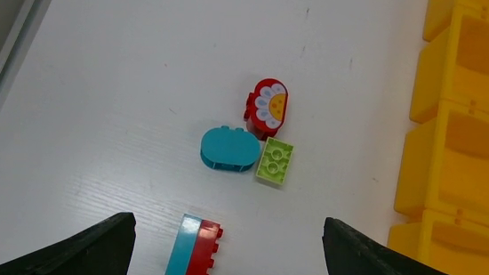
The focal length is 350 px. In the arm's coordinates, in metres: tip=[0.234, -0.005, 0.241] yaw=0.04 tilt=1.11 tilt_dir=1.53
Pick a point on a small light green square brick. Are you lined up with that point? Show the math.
Small light green square brick: pixel (277, 152)
Spot straight below the gripper: (204, 246)
Offset right in the picture ≈ 0.079 m
Offset up in the picture ≈ 0.104 m
Picture right, in the arm's axes = (cos(yaw), sin(yaw)) = (cos(0.04), sin(0.04)) = (0.999, 0.040)
Picture up, in the arm's axes = (-sin(yaw), cos(yaw)) = (-0.040, 0.999)
Move = offset right × picture right + offset up × picture up = 0.079 × (0.999, 0.040) + 0.104 × (-0.040, 0.999) = (0.075, 0.107) m
Target = tip + move = (0.234, -0.005) + (0.075, 0.107) = (0.309, 0.102) m
Length of the move = √(0.075² + 0.107²) = 0.131 m
Lined up (within 0.02 m)? 0.131 ≥ 0.02, so no
